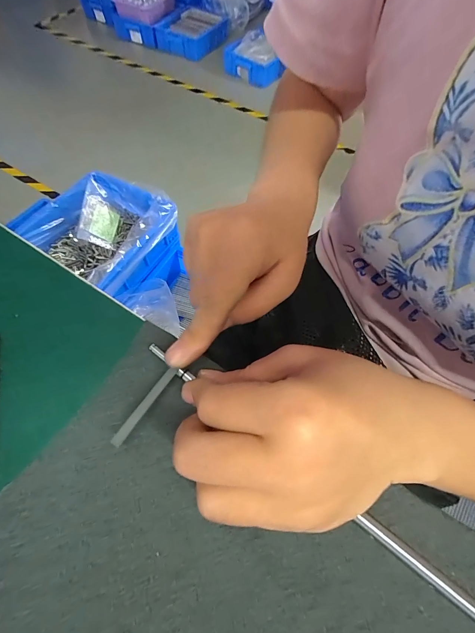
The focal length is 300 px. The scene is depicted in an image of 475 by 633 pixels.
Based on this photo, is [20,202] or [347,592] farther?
[20,202]

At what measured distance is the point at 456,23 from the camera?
0.497 ft

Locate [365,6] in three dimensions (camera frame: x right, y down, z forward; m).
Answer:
(0.073, -0.176, 0.182)

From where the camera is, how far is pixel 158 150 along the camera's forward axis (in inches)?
67.83

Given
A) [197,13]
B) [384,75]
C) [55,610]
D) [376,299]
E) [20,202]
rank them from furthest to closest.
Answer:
1. [197,13]
2. [20,202]
3. [376,299]
4. [384,75]
5. [55,610]

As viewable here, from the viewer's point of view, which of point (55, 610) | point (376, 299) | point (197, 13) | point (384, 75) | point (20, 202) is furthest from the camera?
point (197, 13)

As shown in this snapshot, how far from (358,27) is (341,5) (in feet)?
0.05

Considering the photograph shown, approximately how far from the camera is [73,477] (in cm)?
14.4

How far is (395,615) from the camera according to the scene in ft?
0.42

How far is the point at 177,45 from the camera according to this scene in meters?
1.71

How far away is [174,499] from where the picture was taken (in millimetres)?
143

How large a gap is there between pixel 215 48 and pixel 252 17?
0.39 metres

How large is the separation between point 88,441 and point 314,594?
0.13m

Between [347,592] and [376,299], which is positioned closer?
[347,592]

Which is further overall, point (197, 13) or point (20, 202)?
point (197, 13)

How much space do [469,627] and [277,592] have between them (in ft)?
0.28

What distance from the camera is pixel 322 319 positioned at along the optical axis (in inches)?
12.69

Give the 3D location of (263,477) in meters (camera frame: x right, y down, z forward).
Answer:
(0.010, 0.062, 0.110)

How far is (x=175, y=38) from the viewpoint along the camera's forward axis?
1708mm

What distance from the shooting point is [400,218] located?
0.19m

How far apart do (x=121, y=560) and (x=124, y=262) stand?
26.69 inches

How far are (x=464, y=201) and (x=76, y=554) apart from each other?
0.26m

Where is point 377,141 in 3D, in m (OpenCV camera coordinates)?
(0.094, -0.116, 0.209)
